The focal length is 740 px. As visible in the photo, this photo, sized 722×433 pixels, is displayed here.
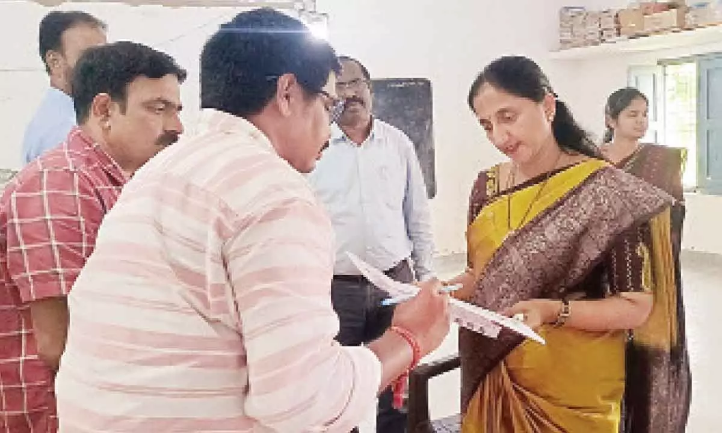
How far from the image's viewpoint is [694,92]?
6363 mm

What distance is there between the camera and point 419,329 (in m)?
0.99

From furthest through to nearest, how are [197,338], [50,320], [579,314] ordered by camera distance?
[579,314], [50,320], [197,338]

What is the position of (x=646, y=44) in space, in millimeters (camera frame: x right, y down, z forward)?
(2424, -1459, 6316)

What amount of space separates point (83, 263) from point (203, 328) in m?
0.45

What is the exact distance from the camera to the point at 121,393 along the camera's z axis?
831mm

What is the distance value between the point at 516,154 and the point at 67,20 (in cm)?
133

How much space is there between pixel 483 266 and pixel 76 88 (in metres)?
0.90

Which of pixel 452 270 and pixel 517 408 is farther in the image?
pixel 452 270

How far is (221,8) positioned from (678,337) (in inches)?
109

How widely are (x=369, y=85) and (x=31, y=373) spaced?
1641mm

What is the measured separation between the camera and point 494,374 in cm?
157

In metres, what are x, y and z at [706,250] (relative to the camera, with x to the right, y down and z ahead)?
(2.92, 0.29, 6.27)

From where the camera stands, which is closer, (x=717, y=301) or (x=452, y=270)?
(x=717, y=301)

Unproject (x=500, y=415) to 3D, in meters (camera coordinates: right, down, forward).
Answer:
(0.29, 0.42, 1.56)

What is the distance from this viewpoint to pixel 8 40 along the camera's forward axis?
3.21m

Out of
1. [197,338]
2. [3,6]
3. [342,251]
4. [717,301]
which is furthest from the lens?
[717,301]

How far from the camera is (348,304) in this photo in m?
2.41

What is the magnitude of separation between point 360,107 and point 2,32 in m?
1.70

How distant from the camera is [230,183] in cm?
79

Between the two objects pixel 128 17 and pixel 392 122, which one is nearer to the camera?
pixel 128 17

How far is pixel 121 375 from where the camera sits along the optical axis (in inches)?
32.6

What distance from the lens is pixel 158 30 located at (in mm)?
3617
